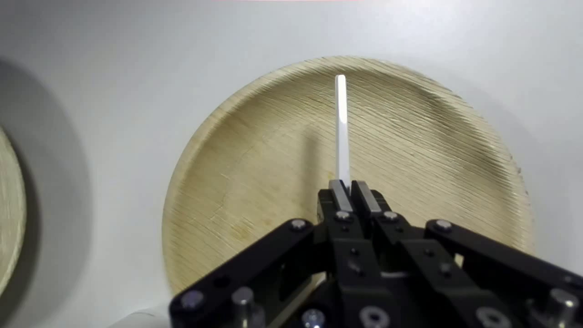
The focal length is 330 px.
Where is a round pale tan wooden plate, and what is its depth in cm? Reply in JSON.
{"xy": [254, 160], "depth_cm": 24.3}
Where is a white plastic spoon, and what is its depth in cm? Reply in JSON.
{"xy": [341, 127], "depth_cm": 18.8}
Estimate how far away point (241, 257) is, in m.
0.102
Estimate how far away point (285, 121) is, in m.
0.239
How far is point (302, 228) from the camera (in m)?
0.119
